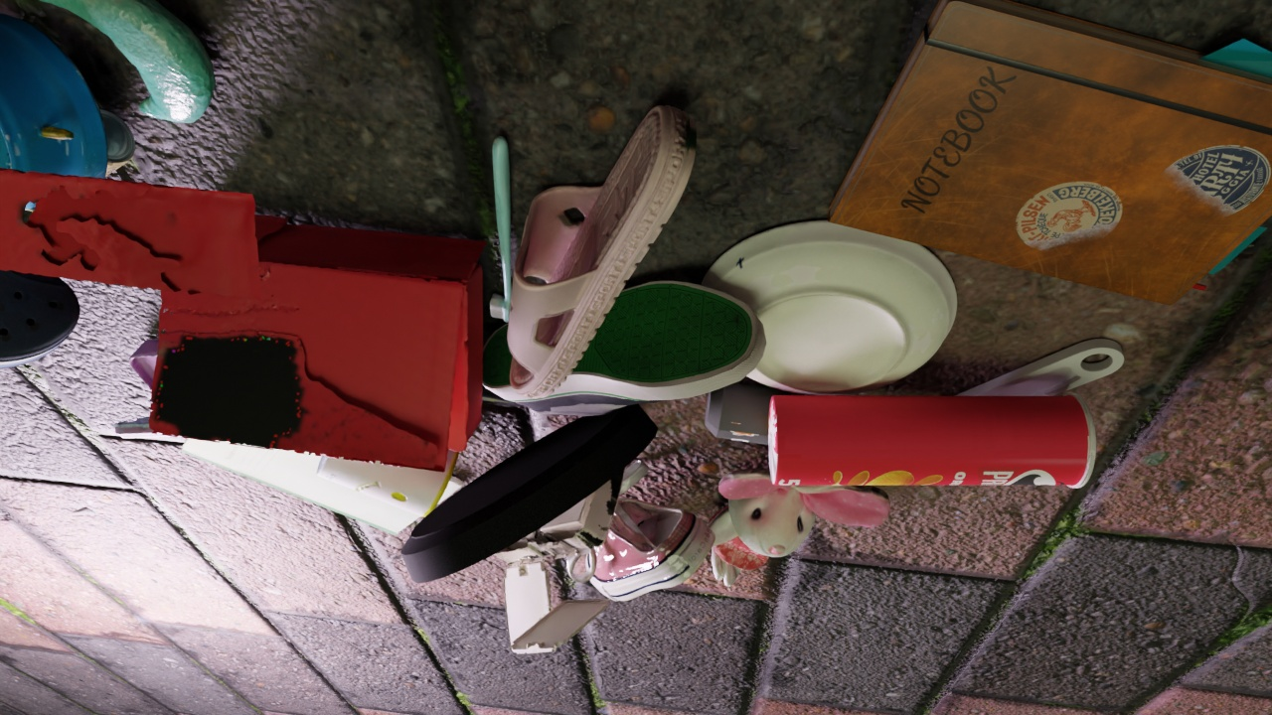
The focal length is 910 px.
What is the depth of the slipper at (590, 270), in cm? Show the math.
Opposite edges: (678, 109), (508, 379)
Real size across the view ≈ 20.3 cm
Apparent size = √((678 − 508)² + (379 − 109)²) = 319 px
Depth = focal length × real size / apparent size = 910 × 20.3 / 319 = 57.9 cm
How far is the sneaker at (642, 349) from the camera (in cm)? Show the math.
Opposite edges: (483, 371), (762, 324)
Real size across the view ≈ 20.9 cm
Apparent size = √((762 − 483)² + (371 − 324)²) = 283 px
Depth = focal length × real size / apparent size = 910 × 20.9 / 283 = 67.2 cm
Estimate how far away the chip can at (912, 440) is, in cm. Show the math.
Opposite edges: (767, 440), (1095, 440)
Real size across the view ≈ 24.2 cm
Apparent size = 1095 − 767 = 328 px
Depth = focal length × real size / apparent size = 910 × 24.2 / 328 = 67.1 cm
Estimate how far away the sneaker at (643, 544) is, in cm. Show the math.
Opposite edges: (594, 547), (710, 547)
Real size across the view ≈ 11.2 cm
Apparent size = 710 − 594 = 116 px
Depth = focal length × real size / apparent size = 910 × 11.2 / 116 = 87.9 cm
